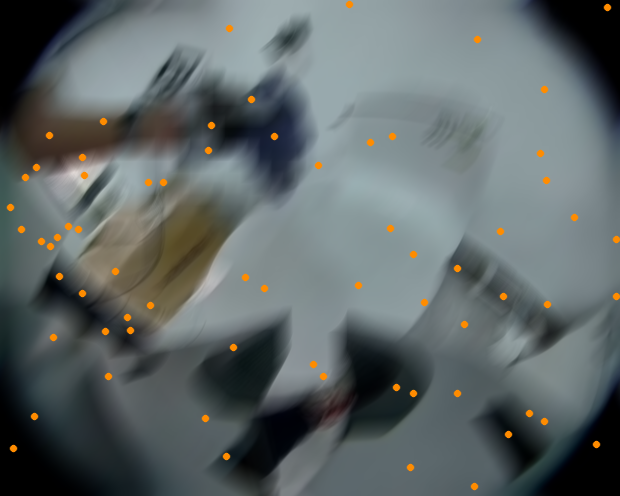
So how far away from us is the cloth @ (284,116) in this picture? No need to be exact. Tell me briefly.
Around 169 mm.
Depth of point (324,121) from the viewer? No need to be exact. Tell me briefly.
About 683 mm.
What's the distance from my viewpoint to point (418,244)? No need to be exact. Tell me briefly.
Close to 190 mm.
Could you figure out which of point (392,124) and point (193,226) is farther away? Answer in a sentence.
My answer is point (193,226).
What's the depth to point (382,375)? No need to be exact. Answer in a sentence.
That's 57 mm.
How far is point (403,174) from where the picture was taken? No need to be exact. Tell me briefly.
311 mm, roughly.
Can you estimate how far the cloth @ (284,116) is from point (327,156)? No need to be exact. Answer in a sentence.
They're about 818 mm apart.
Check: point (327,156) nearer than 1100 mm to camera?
Yes.
